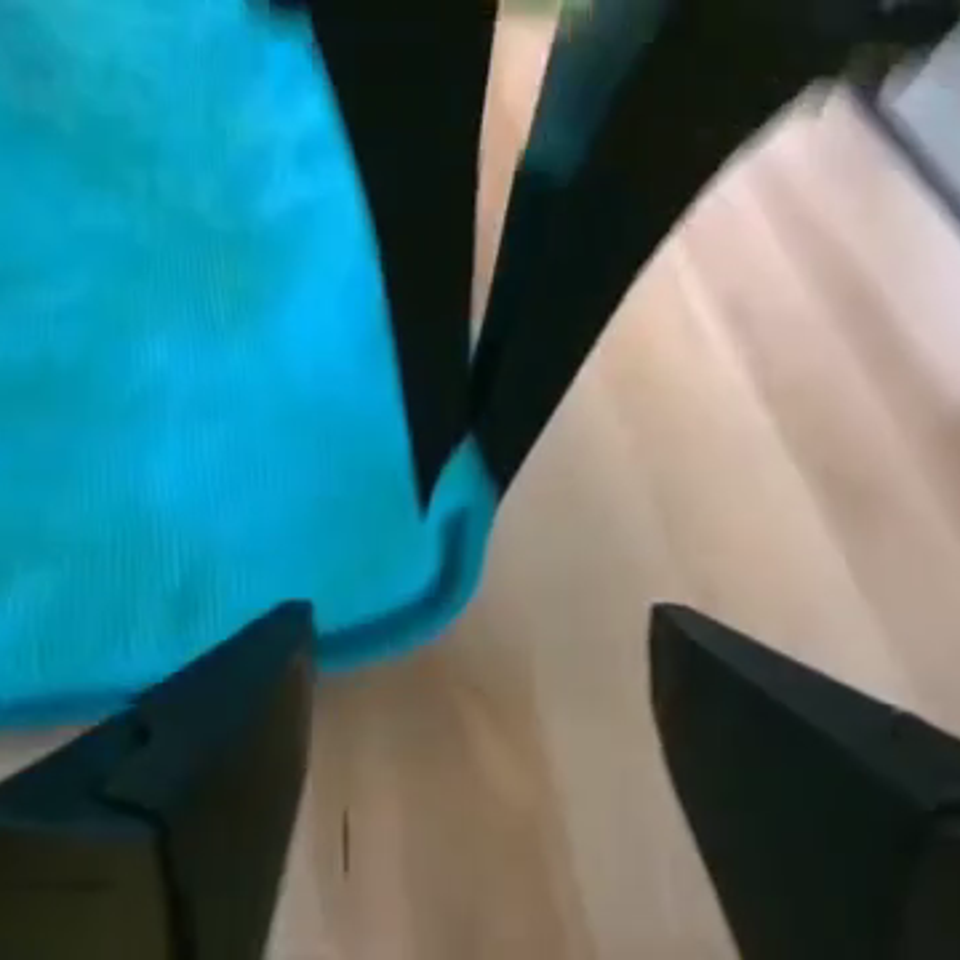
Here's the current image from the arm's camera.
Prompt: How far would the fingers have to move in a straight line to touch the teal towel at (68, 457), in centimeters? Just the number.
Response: 9.6

